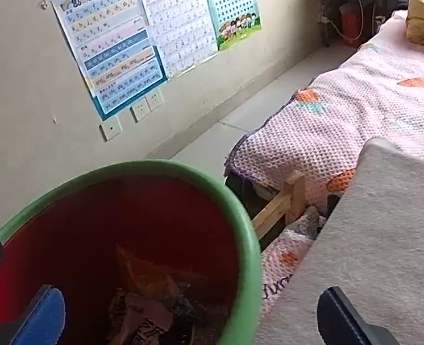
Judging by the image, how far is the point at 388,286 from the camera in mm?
225

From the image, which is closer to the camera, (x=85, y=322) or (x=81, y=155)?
(x=85, y=322)

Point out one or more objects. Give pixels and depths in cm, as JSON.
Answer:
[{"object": "bin", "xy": [247, 270], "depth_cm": 21.0}]

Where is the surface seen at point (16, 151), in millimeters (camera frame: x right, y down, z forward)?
(-744, -91, 1180)

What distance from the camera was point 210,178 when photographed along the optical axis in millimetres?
266

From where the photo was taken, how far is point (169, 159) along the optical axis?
1767 millimetres

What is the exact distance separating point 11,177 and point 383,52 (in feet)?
5.135

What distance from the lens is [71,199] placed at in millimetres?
310

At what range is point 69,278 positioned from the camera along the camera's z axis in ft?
1.109

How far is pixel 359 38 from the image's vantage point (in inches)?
92.68

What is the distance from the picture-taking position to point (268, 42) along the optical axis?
205.0cm

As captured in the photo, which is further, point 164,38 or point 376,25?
point 376,25

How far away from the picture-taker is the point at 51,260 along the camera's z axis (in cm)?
31.7

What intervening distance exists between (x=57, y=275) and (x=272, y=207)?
1.590 feet

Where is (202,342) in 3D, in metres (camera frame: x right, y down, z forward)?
(-0.007, 0.154, 0.290)

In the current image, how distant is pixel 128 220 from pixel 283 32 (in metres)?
2.113

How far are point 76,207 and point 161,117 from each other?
137.5 cm

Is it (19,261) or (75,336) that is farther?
(75,336)
